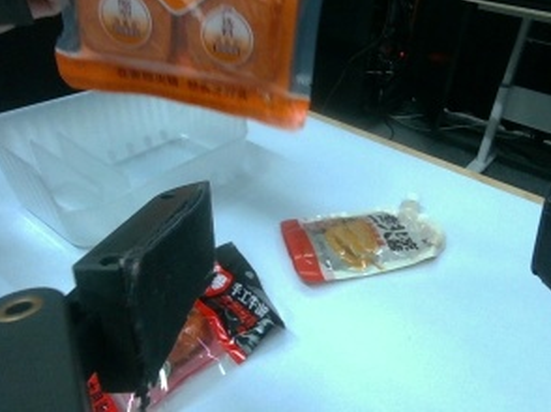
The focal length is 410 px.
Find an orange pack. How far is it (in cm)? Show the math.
Position in the image: (188, 32)
Edges: (64, 15), (313, 46)
Apparent span = √((313 − 64)² + (46 − 15)²) = 251 px
True span ≈ 16.2 cm
Depth = focal length × true span ÷ apparent span = 410 × 16.2 ÷ 251 = 26.5 cm
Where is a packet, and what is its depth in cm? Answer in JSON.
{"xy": [345, 246], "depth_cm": 38.8}
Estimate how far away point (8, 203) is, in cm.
42.3
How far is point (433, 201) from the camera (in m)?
0.496
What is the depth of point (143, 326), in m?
0.066
